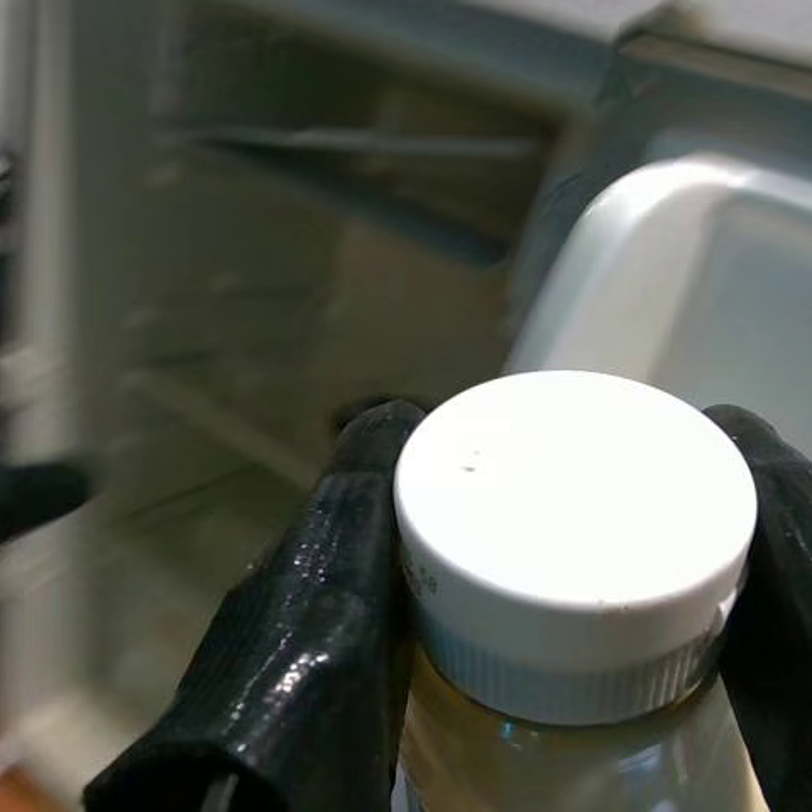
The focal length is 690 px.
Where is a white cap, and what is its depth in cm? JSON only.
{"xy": [576, 508], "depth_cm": 6.6}
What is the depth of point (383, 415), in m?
0.084
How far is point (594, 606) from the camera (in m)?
0.058
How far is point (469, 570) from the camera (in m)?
0.061
